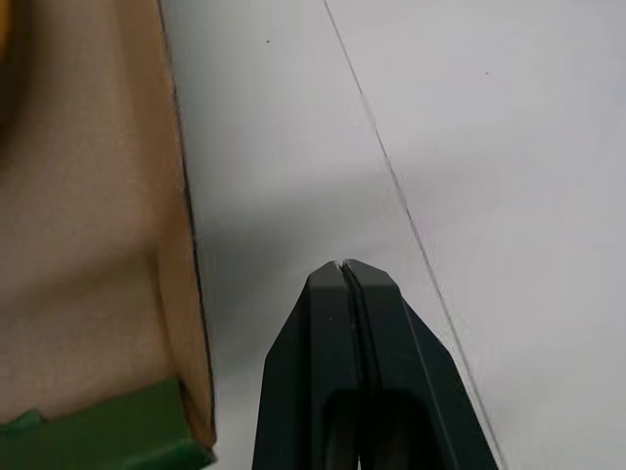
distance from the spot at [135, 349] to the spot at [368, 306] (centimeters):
7.9
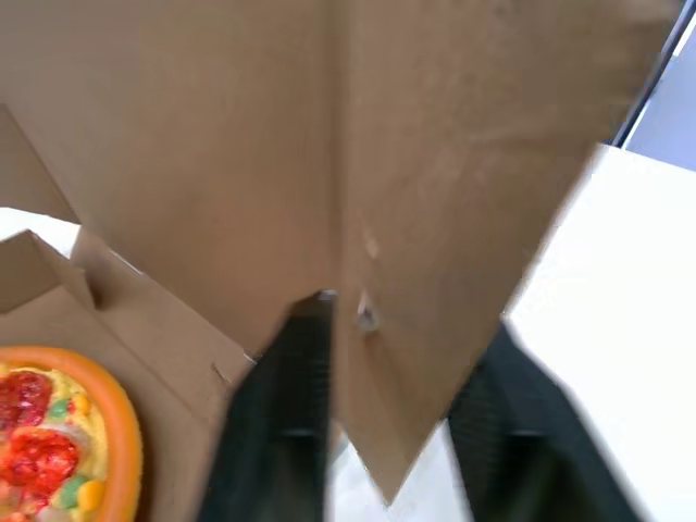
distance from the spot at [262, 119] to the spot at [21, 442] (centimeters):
19.3
